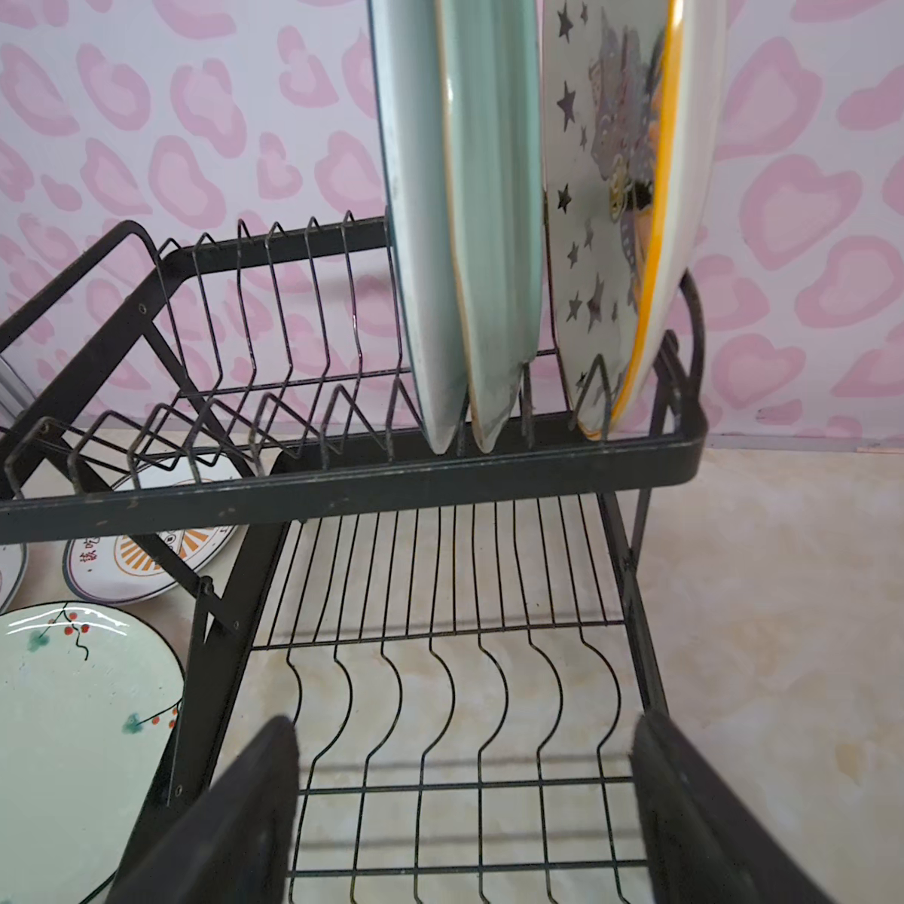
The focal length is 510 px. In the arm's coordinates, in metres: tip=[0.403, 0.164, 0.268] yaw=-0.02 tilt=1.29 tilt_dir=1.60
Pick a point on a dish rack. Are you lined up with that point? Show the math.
Dish rack: pixel (320, 477)
Where the gripper would land if lowered vertically: below the picture
Offset right in the picture ≈ -0.046 m
Offset up in the picture ≈ 0.080 m
Picture right, in the arm's axes = (cos(yaw), sin(yaw)) = (cos(-0.02), sin(-0.02)) = (1.000, -0.020)
Picture up, in the arm's axes = (-sin(yaw), cos(yaw)) = (0.020, 1.000)
Move = offset right * picture right + offset up * picture up = -0.046 * (1.000, -0.020) + 0.080 * (0.020, 1.000) = (-0.044, 0.081) m
Target = tip + move = (0.403, 0.164) + (-0.044, 0.081) = (0.359, 0.245) m
Length of the move = sqrt((-0.044)^2 + 0.081^2) = 0.092 m
Lined up (within 0.02 m)? 0.092 >= 0.02, so no
